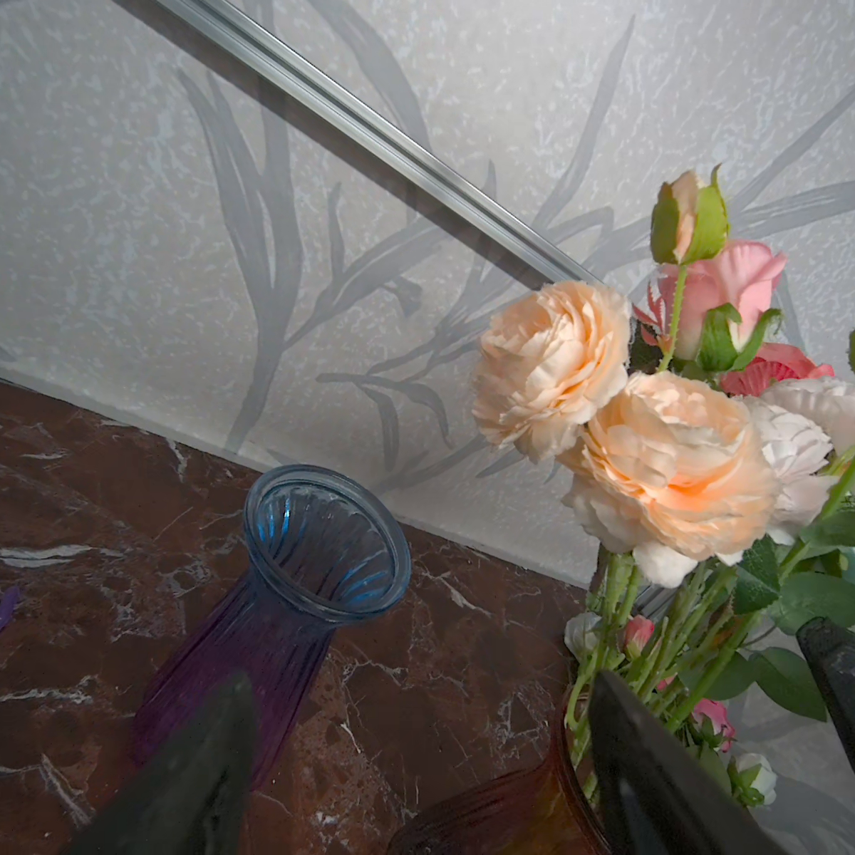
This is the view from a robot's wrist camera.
**In what sideways direction, relative to this photo, does the red vase @ (525, 814) have to be moved to line up with the gripper?**
left

**After the gripper moves 15 cm in its pointing direction, are the fingertips short of the point level with the red vase @ (525, 814)?**
no

